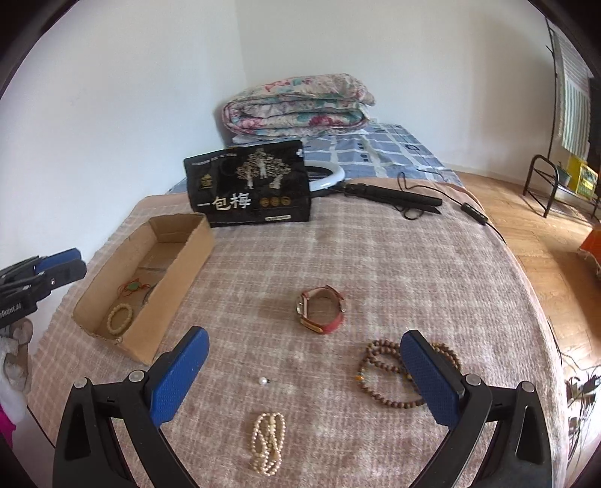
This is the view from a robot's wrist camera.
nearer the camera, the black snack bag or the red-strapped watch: red-strapped watch
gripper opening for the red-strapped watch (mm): 55
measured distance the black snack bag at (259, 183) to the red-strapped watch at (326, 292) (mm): 236
